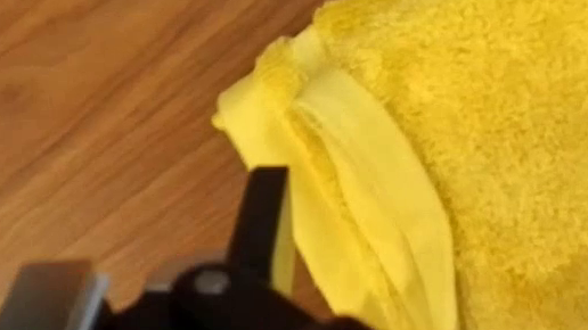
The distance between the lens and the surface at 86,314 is 11 cm.
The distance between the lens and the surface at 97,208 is 33 cm.
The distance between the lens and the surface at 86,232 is 34 cm.
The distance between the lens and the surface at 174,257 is 34 cm.
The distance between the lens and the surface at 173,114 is 31 cm.
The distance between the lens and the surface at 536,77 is 26 cm.
